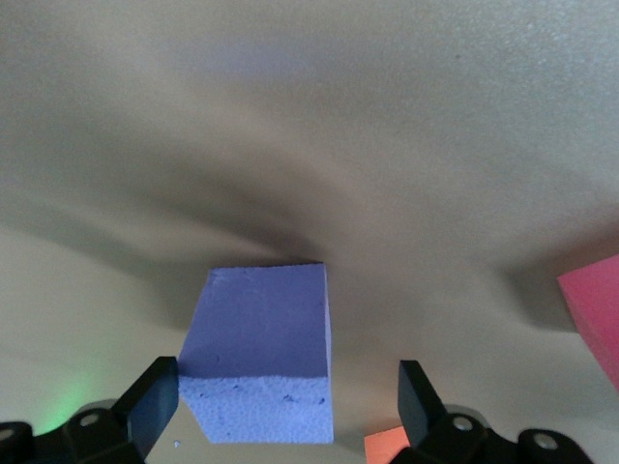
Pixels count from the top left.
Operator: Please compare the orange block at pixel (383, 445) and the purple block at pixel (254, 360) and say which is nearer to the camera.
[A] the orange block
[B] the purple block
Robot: [B] the purple block
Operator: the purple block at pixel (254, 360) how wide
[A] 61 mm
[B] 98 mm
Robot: [A] 61 mm
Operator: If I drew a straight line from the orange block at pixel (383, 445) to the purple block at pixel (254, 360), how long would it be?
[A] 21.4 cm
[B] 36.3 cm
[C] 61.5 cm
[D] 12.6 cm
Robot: [A] 21.4 cm
